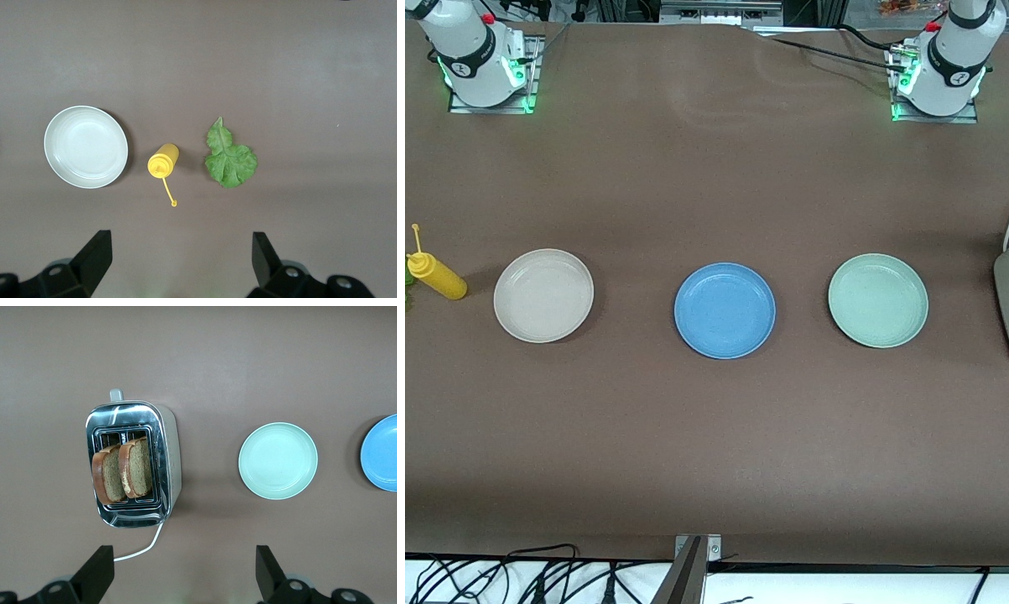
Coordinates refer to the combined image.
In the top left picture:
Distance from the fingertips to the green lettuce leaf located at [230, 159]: 418 mm.
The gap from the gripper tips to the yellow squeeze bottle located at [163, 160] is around 281 mm.
